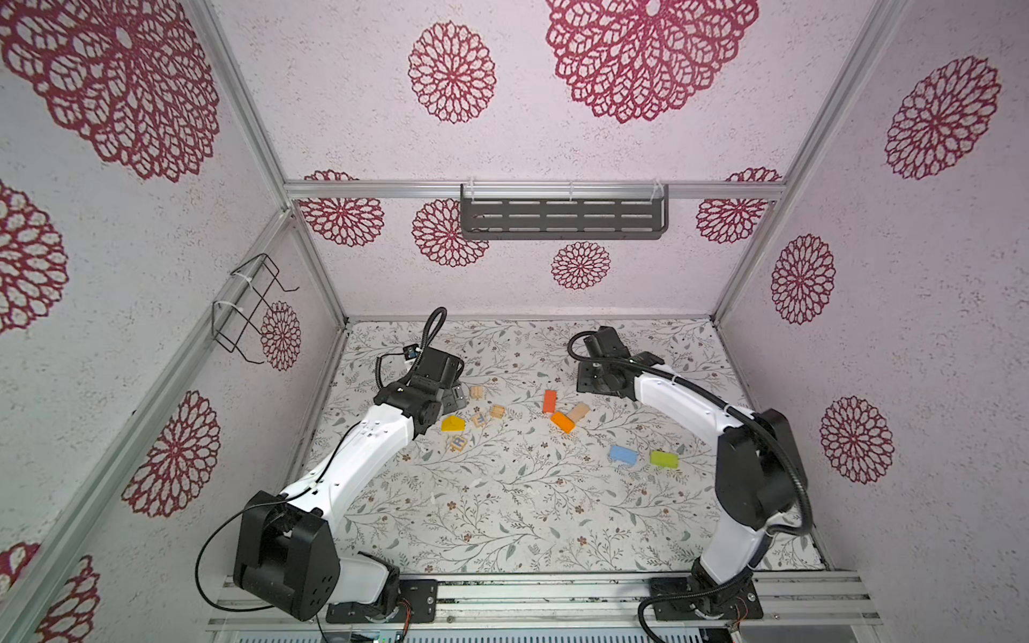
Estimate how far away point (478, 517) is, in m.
0.860
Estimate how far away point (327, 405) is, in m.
1.060
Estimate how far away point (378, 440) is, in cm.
52.0
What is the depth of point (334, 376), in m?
1.123
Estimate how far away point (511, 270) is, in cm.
116.1
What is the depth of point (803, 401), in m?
0.934
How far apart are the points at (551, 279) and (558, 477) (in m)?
0.575
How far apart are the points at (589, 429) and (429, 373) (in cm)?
50.2
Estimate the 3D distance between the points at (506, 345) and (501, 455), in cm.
34.7
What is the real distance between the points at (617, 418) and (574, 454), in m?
0.156
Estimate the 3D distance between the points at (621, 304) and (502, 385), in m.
0.481
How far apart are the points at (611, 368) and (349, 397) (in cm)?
71.0
